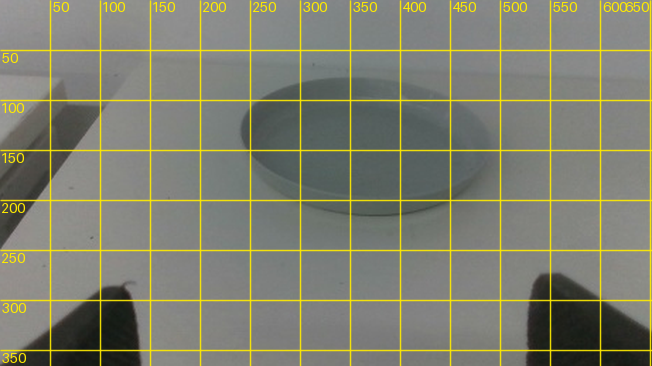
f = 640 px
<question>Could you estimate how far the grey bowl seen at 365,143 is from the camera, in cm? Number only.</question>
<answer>49</answer>
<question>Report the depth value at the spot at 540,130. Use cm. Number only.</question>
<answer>52</answer>
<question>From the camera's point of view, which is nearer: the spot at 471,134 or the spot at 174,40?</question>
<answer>spot at 471,134</answer>
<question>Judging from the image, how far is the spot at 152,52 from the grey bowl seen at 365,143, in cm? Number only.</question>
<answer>25</answer>
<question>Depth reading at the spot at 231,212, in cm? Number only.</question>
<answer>41</answer>
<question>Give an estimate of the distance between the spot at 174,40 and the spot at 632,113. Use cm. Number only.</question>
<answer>42</answer>
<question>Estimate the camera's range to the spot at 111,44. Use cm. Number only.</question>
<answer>61</answer>
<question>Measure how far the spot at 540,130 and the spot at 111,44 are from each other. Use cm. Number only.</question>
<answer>40</answer>
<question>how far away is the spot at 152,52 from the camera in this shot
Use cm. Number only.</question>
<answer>61</answer>
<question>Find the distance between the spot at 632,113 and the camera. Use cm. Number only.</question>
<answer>55</answer>
